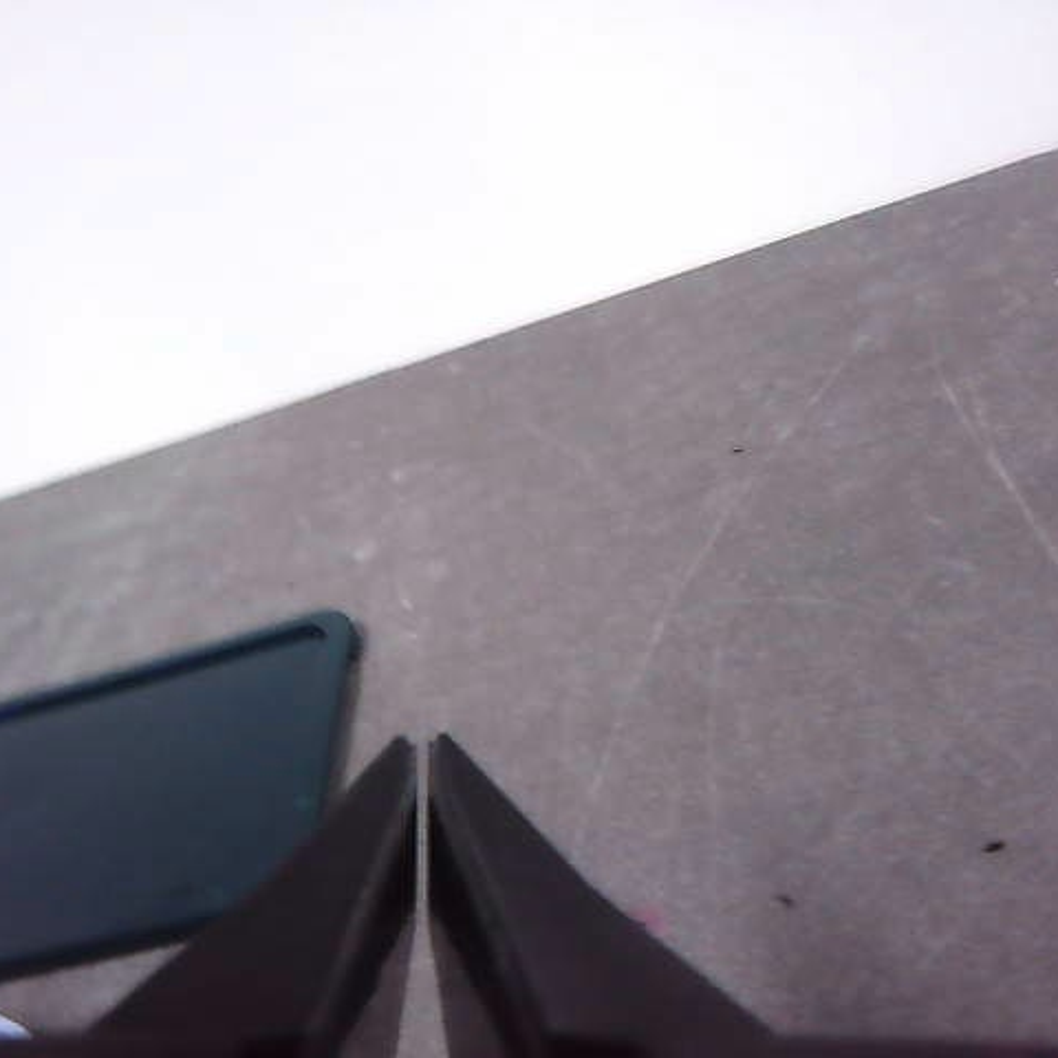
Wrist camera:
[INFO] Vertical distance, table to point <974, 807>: 0mm
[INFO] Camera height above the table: 222mm
